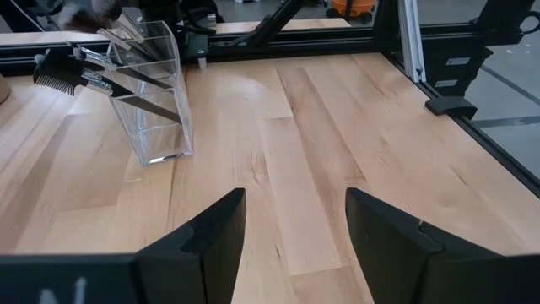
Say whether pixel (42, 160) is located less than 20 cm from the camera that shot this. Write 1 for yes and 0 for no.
0
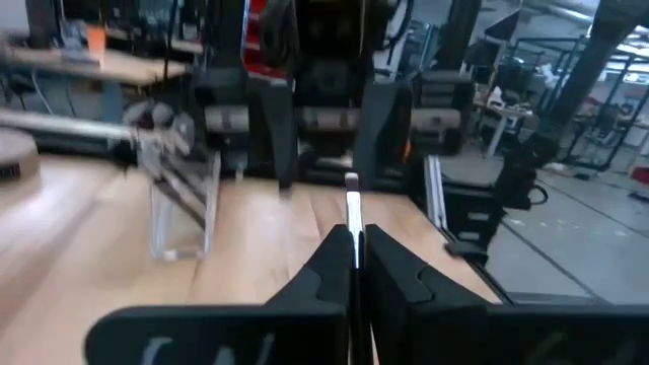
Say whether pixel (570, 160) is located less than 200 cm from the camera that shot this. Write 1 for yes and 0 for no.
0
